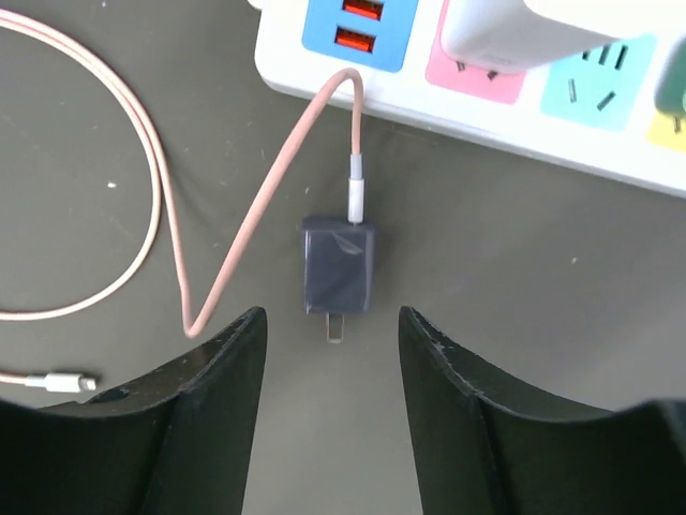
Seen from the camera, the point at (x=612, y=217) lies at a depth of 18.8cm.
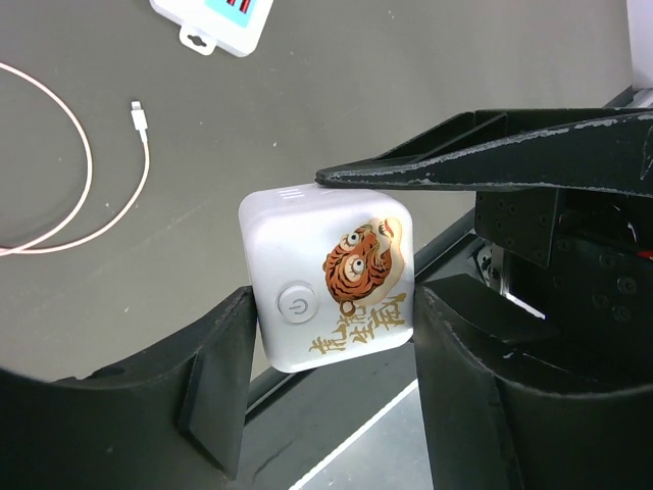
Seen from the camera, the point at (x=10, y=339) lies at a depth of 31.3cm.
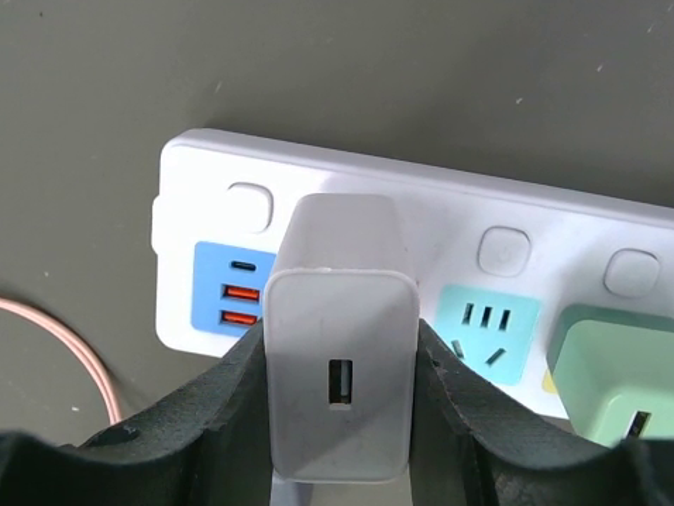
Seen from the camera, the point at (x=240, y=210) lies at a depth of 18.1cm.
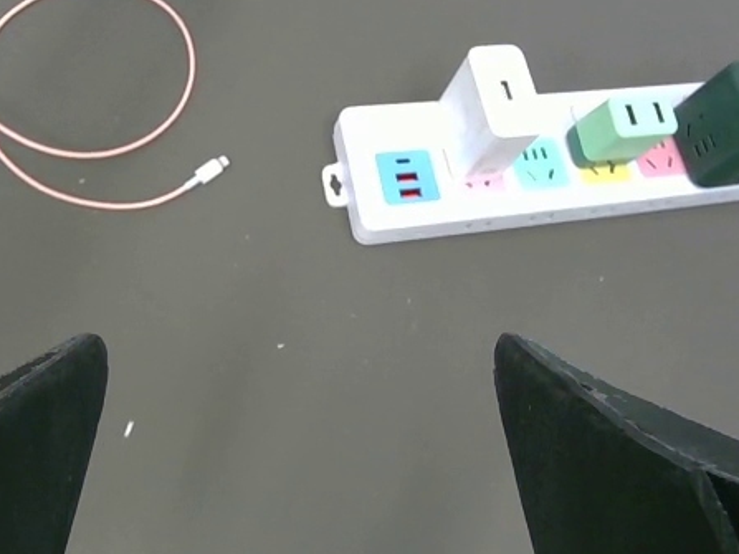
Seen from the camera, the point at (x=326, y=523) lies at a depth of 33.4cm.
